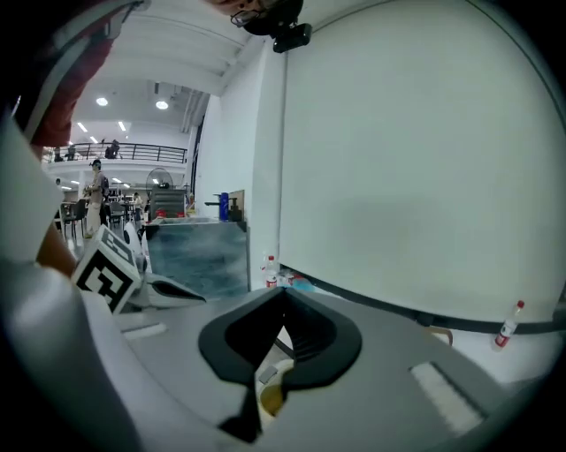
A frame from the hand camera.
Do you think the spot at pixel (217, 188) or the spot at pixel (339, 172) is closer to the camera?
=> the spot at pixel (339, 172)
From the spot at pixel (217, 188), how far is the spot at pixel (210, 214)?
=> 14.2 inches
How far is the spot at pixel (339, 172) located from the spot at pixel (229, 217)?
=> 25.3 inches
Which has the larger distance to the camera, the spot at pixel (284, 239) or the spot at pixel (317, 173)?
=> the spot at pixel (284, 239)
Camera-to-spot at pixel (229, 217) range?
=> 30.0 inches
